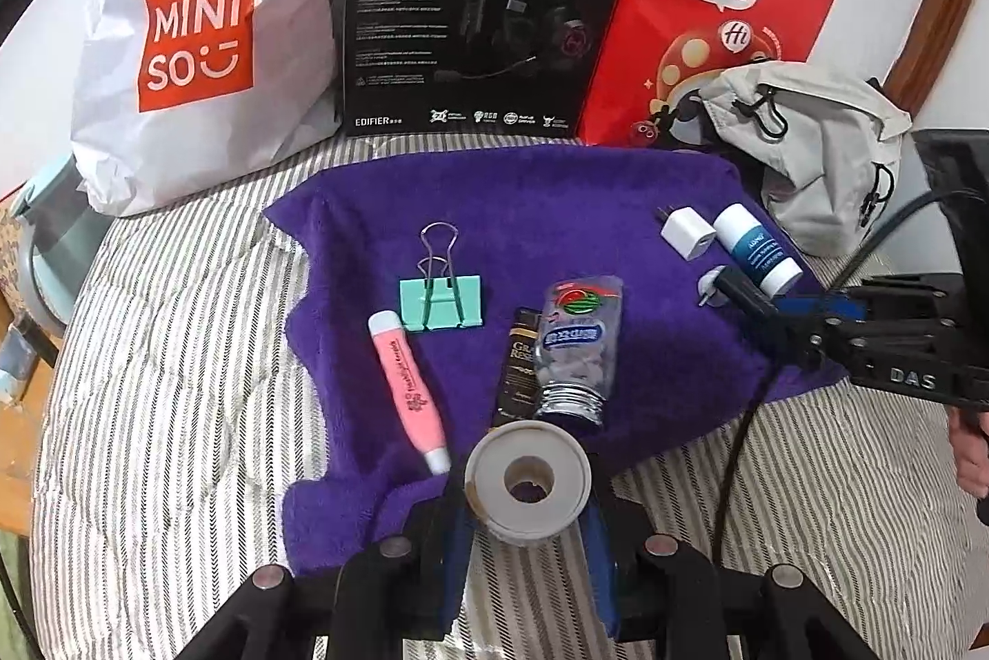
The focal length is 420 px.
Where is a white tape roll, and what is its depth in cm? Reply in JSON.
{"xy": [526, 459], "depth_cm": 10.3}
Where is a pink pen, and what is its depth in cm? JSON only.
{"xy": [415, 406], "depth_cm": 17.9}
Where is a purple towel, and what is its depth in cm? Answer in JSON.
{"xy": [538, 216], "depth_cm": 28.0}
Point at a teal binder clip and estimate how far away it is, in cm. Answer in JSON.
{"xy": [442, 300], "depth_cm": 20.9}
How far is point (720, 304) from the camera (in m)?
0.266
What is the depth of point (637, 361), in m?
0.230
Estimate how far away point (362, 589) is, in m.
0.065
